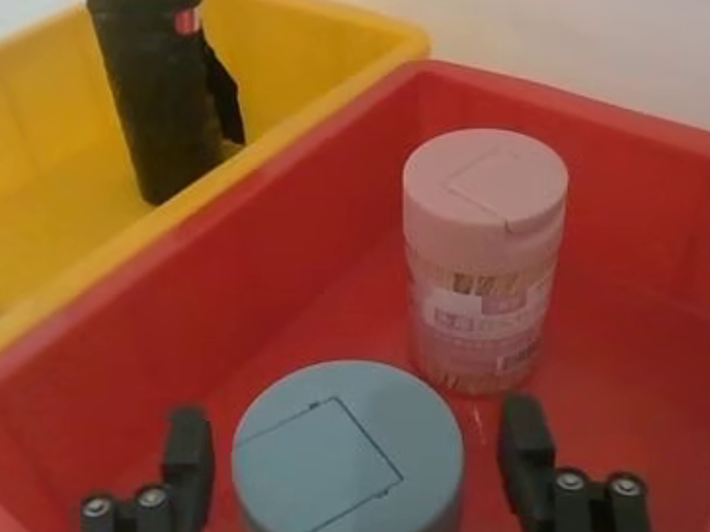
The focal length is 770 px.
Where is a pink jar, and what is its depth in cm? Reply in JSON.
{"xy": [482, 256], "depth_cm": 22.2}
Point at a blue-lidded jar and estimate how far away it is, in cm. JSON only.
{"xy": [346, 470], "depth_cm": 15.7}
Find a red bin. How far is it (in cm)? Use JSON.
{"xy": [677, 207], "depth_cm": 26.6}
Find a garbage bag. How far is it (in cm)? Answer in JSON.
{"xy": [147, 14], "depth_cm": 30.0}
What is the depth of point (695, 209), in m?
0.26
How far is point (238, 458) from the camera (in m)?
0.16
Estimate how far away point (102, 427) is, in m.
0.24
